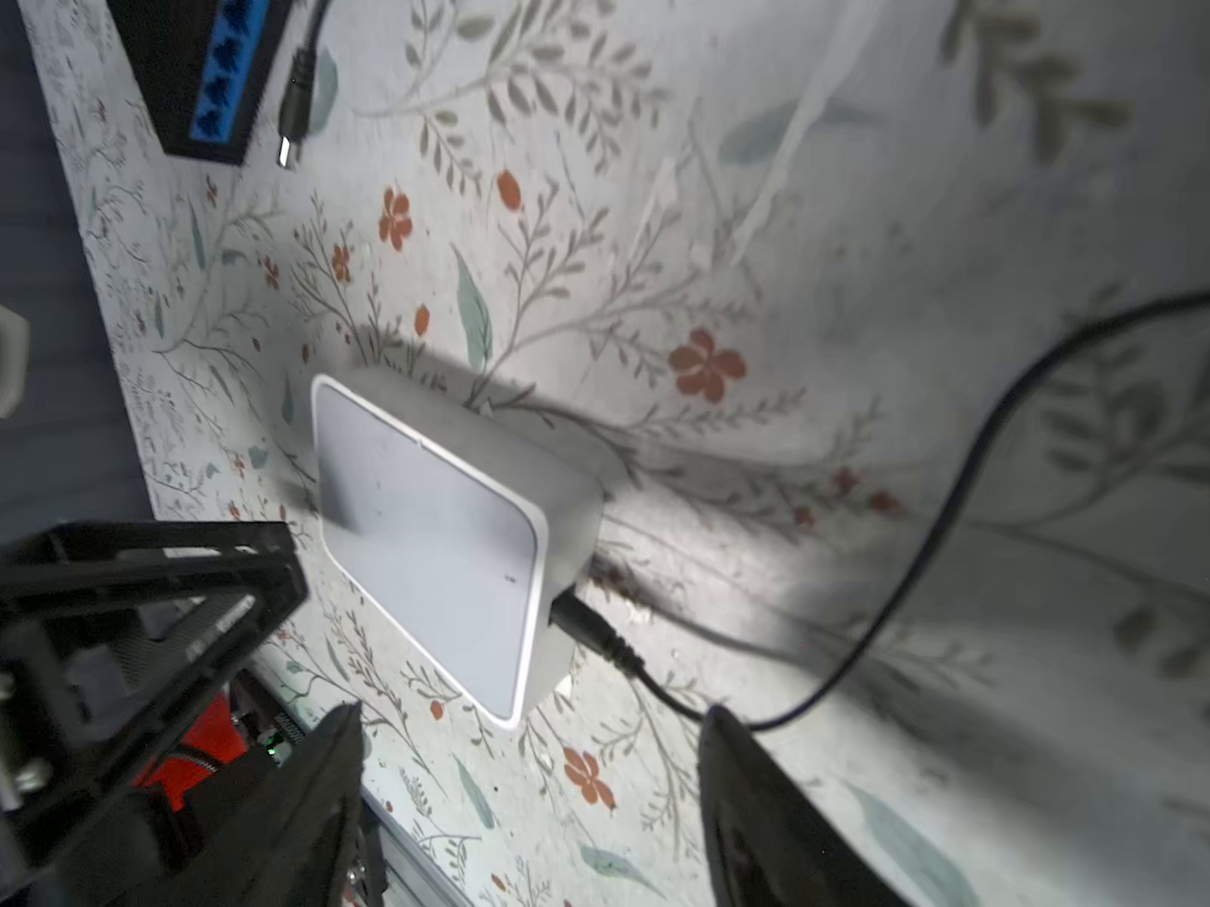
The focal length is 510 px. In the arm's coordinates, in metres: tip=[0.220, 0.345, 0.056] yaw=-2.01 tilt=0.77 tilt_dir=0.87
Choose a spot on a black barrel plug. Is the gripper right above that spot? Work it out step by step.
Black barrel plug: at (584, 624)
Spot straight below the gripper: (620, 647)
Offset right in the picture ≈ -0.009 m
Offset up in the picture ≈ 0.003 m
Picture right, in the arm's axes = (cos(yaw), sin(yaw)) = (cos(-2.01), sin(-2.01)) = (-0.425, -0.905)
Picture up, in the arm's axes = (-sin(yaw), cos(yaw)) = (0.905, -0.425)
Move = offset right × picture right + offset up × picture up = -0.009 × (-0.425, -0.905) + 0.003 × (0.905, -0.425) = (0.007, 0.007) m
New position = tip + move = (0.220, 0.345) + (0.007, 0.007) = (0.227, 0.352) m
Length of the move = √(0.007² + 0.007²) = 0.010 m
Lined up (within 0.02 m)? 0.010 < 0.02, so yes
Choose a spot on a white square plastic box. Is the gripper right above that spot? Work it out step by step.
White square plastic box: at (436, 541)
Spot straight below the gripper: (620, 647)
Offset right in the picture ≈ -0.053 m
Offset up in the picture ≈ 0.012 m
Picture right, in the arm's axes = (cos(yaw), sin(yaw)) = (cos(-2.01), sin(-2.01)) = (-0.425, -0.905)
Picture up, in the arm's axes = (-sin(yaw), cos(yaw)) = (0.905, -0.425)
Move = offset right × picture right + offset up × picture up = -0.053 × (-0.425, -0.905) + 0.012 × (0.905, -0.425) = (0.033, 0.043) m
New position = tip + move = (0.220, 0.345) + (0.033, 0.043) = (0.253, 0.388) m
Length of the move = √(0.033² + 0.043²) = 0.054 m
Lined up (within 0.02 m)? 0.054 ≥ 0.02, so no
